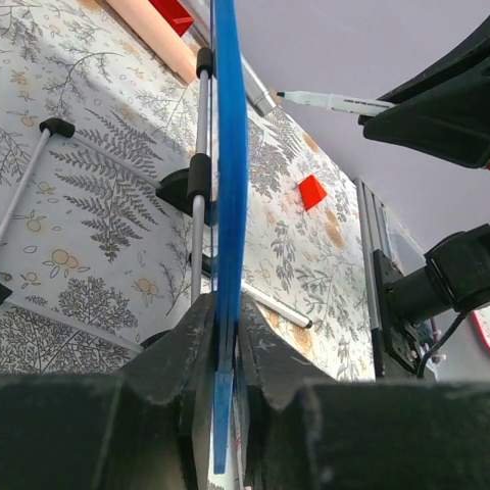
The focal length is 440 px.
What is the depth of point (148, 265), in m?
0.31
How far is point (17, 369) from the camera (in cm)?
21.0
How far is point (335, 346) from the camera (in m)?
0.44
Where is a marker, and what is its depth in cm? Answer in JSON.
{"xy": [371, 107], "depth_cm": 28.9}
